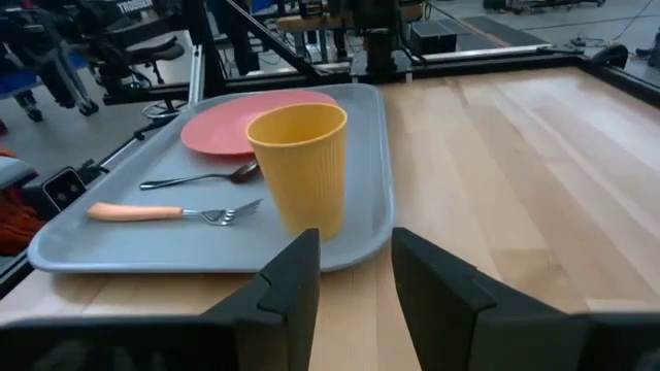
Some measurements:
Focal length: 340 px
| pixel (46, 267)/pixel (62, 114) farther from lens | pixel (62, 114) |
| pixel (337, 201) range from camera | 0.28 m |
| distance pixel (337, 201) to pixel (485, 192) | 0.15 m |
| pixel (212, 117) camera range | 0.55 m |
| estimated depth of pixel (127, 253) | 0.31 m |
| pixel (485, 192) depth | 0.33 m |
